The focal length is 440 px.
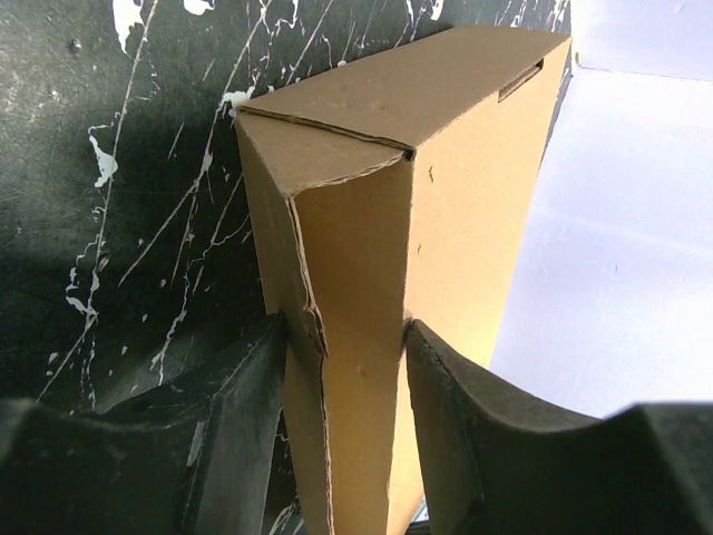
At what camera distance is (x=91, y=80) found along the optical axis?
0.095m

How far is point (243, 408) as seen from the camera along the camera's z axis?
90 millimetres

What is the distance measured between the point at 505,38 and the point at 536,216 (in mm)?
572

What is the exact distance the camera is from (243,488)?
9.0 cm

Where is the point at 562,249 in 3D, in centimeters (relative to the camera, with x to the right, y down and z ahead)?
(35.2, -3.5, 71.5)

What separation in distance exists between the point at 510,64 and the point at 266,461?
172 mm

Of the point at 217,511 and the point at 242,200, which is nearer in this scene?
the point at 217,511

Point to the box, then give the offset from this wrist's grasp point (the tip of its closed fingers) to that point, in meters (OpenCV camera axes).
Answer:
(368, 234), offset (0.007, -0.029, -0.026)

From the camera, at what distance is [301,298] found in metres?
0.122

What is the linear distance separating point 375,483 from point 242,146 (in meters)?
0.151

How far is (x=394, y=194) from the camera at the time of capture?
11.3 centimetres

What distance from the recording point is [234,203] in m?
0.144

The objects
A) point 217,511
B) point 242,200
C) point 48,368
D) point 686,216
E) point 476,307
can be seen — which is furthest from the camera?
point 686,216

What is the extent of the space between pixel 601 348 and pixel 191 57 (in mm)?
746

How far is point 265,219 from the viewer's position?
128 millimetres

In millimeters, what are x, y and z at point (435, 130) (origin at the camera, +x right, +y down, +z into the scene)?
(23, -37, 115)

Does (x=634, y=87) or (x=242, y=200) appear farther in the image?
(x=634, y=87)

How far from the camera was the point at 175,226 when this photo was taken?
0.126 metres
